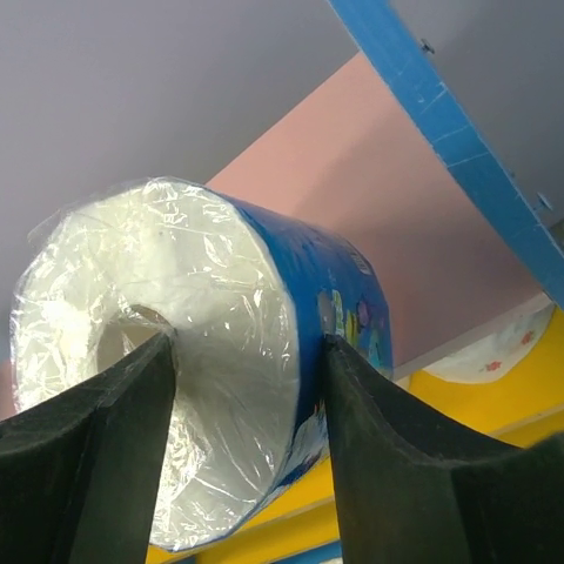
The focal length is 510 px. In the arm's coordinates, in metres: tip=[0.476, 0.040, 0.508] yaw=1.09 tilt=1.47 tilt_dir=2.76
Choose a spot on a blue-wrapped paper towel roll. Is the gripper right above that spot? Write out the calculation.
Blue-wrapped paper towel roll: pixel (166, 257)
Spot straight below the gripper: (248, 343)
Error right in the image ≈ -0.005 m
Error up in the image ≈ 0.019 m
Image right, in the arm's axes = (cos(yaw), sin(yaw)) = (cos(1.09), sin(1.09)) = (0.462, 0.887)
Image up, in the arm's axes = (-sin(yaw), cos(yaw)) = (-0.887, 0.462)
Move = error right × image right + error up × image up = -0.005 × (0.462, 0.887) + 0.019 × (-0.887, 0.462) = (-0.019, 0.004) m
Goal = tip + move = (0.476, 0.040) + (-0.019, 0.004) = (0.457, 0.044) m
Length of the move = √((-0.019)² + 0.004²) = 0.019 m
Lined up (within 0.02 m)? 0.019 < 0.02, so yes
